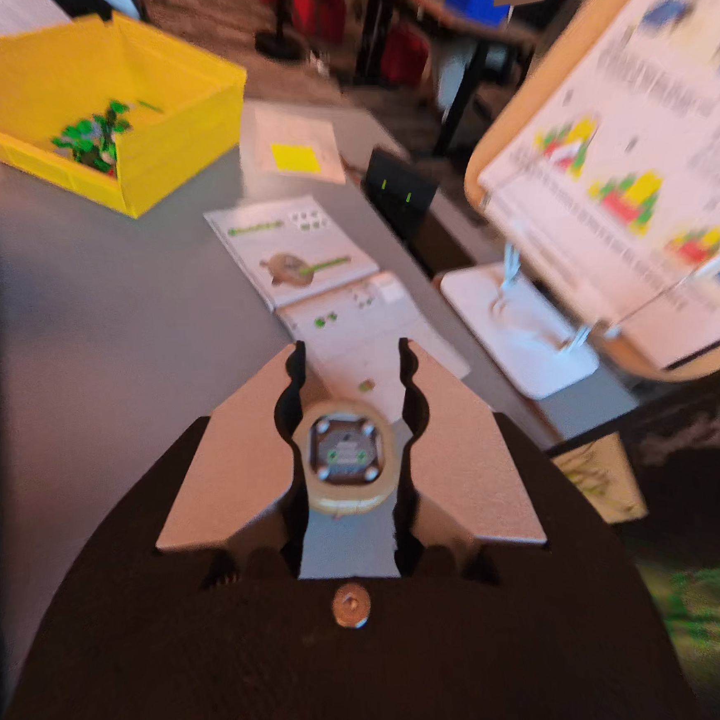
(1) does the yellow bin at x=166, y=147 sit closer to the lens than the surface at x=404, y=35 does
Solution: Yep.
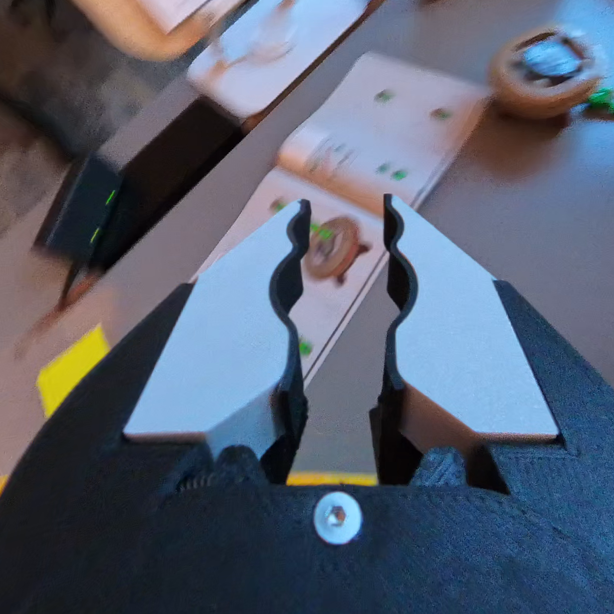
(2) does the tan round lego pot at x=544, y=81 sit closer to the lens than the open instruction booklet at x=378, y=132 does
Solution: Yep.
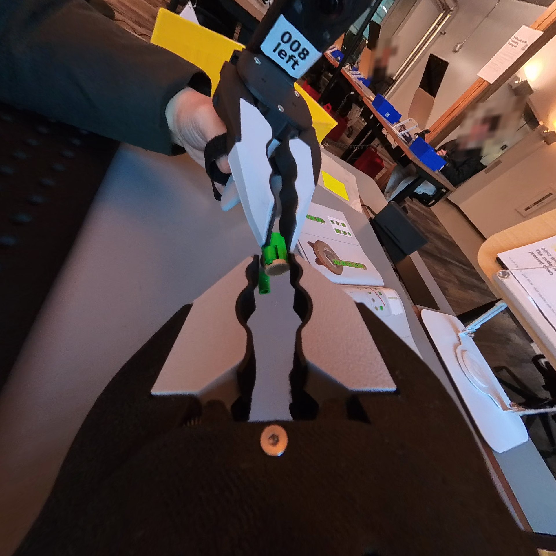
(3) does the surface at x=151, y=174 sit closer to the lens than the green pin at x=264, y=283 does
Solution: Nope.
